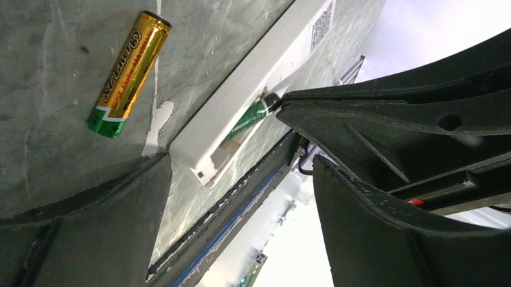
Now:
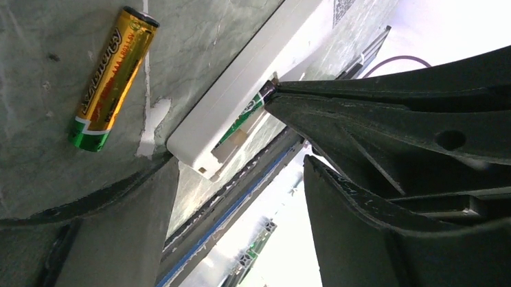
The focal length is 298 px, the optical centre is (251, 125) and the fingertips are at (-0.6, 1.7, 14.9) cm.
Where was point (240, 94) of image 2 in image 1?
[238, 103]
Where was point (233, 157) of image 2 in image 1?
[226, 165]
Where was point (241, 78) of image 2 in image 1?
[238, 89]
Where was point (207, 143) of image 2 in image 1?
[206, 144]
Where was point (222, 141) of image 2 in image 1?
[218, 147]
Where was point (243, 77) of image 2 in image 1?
[240, 88]
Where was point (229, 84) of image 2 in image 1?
[228, 93]
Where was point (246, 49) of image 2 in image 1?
[243, 62]
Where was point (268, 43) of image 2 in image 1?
[261, 59]
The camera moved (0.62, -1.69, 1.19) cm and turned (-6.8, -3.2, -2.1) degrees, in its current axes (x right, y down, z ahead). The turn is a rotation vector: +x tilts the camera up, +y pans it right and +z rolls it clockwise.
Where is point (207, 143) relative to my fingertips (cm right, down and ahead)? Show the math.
In image 1: (206, 144)
Lens distortion: small
With the camera's turn undone = (206, 144) rotated by (6.8, 3.2, 2.1) degrees = (223, 107)
Disparity in y = 107 − 143 = -36 px
Pixels from centre = 107 − 125 = -18 px
Depth = (focal length × move down − pixels from centre × move ahead) ÷ disparity = (298 × (-1.69) − (-18) × 1.19) ÷ (-36) = (-503.62 − (-21.42)) ÷ (-36) = -482.2 ÷ (-36) = 13.4 cm
Right of the camera = (x − centre x) × depth ÷ focal length = (207 − 251) × 13.4 ÷ 298 = -2.0 cm
Down from the camera = (y − centre y) × depth ÷ focal length = (143 − 125) × 13.4 ÷ 298 = 0.8 cm
From the fingertips = (right, down, depth) − fingertips = (-2.0, 0.8, 13.4) − (-0.6, 1.7, 14.9) = (-1.4, -0.9, -1.5) cm
Between the fingers? maybe
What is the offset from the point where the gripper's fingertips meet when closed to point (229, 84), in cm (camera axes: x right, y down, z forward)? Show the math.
In image 1: (228, 93)
Lens distortion: small
With the camera's turn undone = (228, 93) rotated by (6.8, 3.2, 2.1) degrees = (246, 56)
Disparity in y = 56 − 84 = -28 px
Pixels from centre = 56 − 125 = -69 px
Depth = (focal length × move down − pixels from centre × move ahead) ÷ disparity = (298 × (-1.69) − (-69) × 1.19) ÷ (-28) = (-503.62 − (-82.11)) ÷ (-28) = -421.51 ÷ (-28) = 15.1 cm
Right of the camera = (x − centre x) × depth ÷ focal length = (229 − 251) × 15.1 ÷ 298 = -1.1 cm
Down from the camera = (y − centre y) × depth ÷ focal length = (84 − 125) × 15.1 ÷ 298 = -2.1 cm
From the fingertips = (right, down, depth) − fingertips = (-1.1, -2.1, 15.1) − (-0.6, 1.7, 14.9) = (-0.5, -3.8, 0.2) cm
Between the fingers? no
